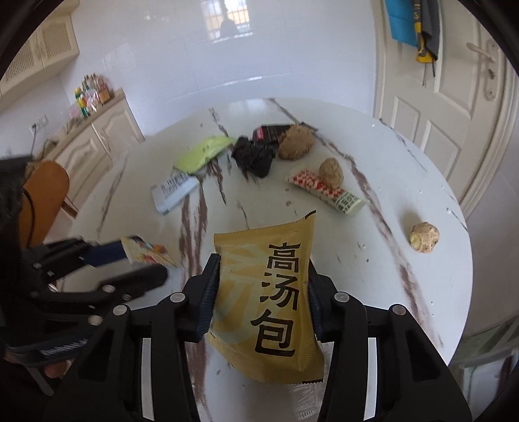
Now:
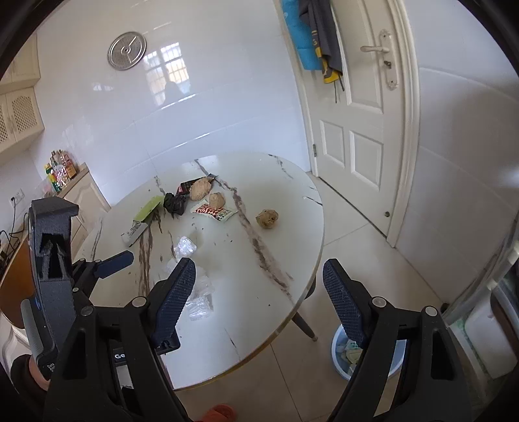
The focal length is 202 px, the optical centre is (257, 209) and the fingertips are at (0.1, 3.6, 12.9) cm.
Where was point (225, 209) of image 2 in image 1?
[348, 193]
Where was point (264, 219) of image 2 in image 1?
[428, 241]
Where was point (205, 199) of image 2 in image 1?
[306, 163]
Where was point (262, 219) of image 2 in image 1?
[425, 240]
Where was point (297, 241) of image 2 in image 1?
[451, 285]
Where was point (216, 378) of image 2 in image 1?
out of view
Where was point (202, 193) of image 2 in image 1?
[301, 151]
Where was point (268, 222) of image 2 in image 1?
[429, 246]
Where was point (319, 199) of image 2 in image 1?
[463, 219]
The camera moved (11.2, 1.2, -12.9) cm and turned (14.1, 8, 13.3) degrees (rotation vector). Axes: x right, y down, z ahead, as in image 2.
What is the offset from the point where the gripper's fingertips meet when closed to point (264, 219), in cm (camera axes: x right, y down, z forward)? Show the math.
In image 1: (428, 241)
Lens distortion: too large to triangulate
Depth by eye ≈ 25.6 cm
Right of the camera = (x − centre x) × depth / focal length = (264 − 257) × 25.6 / 202 = 0.9 cm
Down from the camera = (y − centre y) × depth / focal length = (219 − 209) × 25.6 / 202 = 1.3 cm
Offset = (right, down, depth) − fingertips = (0.9, 1.3, 25.6) − (0.1, 3.6, 12.9) = (0.8, -2.3, 12.7) cm
Between the fingers? no
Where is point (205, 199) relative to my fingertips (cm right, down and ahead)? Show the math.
In image 1: (306, 163)
Lens distortion: small
With the camera's turn undone = (306, 163) rotated by (-14.1, -8, -13.3) degrees = (270, 207)
Shift in x = 270 − 205 = 65 px
Pixels from centre = 270 − 257 = 13 px
Depth = (focal length × move right − pixels from centre × move ahead) / shift = (202 × 11.2 − 13 × (-12.9)) / 65 = (2262.4 − (-167.7)) / 65 = 2430.1 / 65 = 37.4 cm
Right of the camera ≈ -9.9 cm
Down from the camera ≈ -1.8 cm
Offset = (right, down, depth) − fingertips = (-9.9, -1.8, 37.4) − (0.1, 3.6, 12.9) = (-10.0, -5.4, 24.5) cm
Between the fingers? no
